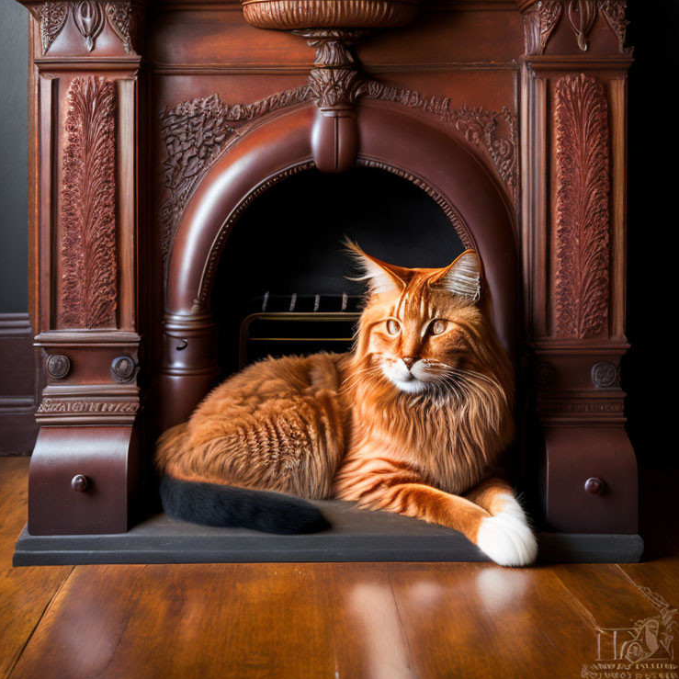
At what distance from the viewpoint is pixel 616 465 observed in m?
2.11

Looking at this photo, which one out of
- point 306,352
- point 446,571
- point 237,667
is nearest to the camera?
point 237,667

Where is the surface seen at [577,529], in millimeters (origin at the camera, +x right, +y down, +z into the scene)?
(650, 519, 2105)

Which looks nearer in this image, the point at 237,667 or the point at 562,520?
the point at 237,667

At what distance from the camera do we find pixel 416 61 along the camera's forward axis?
7.29ft

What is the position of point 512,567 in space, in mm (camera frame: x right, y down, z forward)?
(439, 579, 1956)

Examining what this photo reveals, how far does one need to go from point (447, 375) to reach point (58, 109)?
4.26ft

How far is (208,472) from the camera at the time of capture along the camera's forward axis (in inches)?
83.2

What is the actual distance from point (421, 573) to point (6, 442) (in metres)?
1.78

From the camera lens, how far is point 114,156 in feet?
7.03

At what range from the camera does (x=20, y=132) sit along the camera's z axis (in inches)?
113

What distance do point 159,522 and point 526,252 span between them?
4.21 feet

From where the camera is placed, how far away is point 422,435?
83.1 inches

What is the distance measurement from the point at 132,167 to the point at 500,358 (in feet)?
3.80

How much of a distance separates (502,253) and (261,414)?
83cm

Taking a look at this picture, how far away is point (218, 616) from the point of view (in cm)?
172

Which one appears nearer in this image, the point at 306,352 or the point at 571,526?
the point at 571,526

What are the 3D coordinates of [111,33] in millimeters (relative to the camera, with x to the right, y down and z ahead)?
(-626, -840, 2106)

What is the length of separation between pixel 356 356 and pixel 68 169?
962 millimetres

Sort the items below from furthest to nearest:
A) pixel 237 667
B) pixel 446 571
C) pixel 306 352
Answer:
pixel 306 352 → pixel 446 571 → pixel 237 667

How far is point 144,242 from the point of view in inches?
88.0

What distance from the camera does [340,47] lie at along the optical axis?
2.17 m

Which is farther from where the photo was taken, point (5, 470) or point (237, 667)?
point (5, 470)
